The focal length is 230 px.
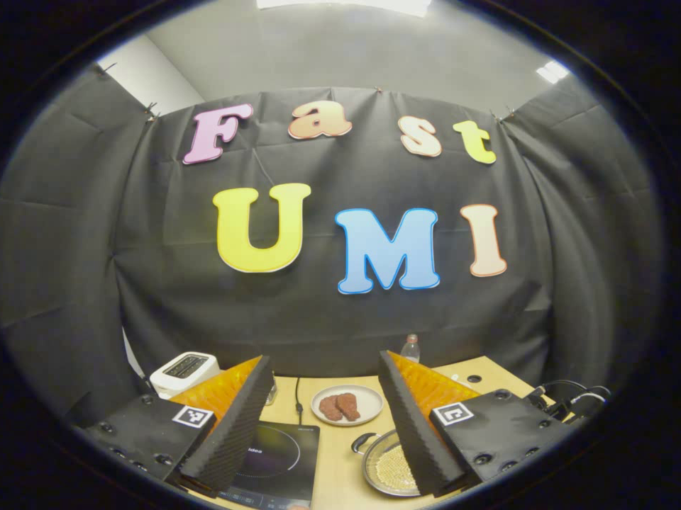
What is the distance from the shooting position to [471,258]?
2.517 ft

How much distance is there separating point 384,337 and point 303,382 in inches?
13.92

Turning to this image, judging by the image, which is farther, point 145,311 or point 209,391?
point 145,311

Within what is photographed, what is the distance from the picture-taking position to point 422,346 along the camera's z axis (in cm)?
75.7

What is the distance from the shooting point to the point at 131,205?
68.3 centimetres

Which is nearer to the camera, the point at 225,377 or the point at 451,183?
the point at 225,377

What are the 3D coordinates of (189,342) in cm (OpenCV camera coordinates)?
(-60.5, 40.9, 70.8)

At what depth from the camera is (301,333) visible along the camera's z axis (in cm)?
73.7

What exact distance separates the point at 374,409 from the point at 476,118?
5.133 ft

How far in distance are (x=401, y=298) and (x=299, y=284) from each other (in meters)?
0.352

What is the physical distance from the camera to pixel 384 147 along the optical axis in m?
0.781

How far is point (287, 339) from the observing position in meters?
0.735

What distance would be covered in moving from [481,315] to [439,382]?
0.871m

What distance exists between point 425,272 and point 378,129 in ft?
2.183

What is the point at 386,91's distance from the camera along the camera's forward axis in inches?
32.62

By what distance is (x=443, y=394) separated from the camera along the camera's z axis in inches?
3.35

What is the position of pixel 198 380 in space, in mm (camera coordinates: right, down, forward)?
(-374, 392, 434)

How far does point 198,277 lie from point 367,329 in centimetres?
64.5

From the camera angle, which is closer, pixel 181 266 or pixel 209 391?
pixel 209 391

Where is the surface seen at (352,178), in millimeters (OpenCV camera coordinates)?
(48, -307, 765)

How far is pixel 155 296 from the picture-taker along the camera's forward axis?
2.279 ft
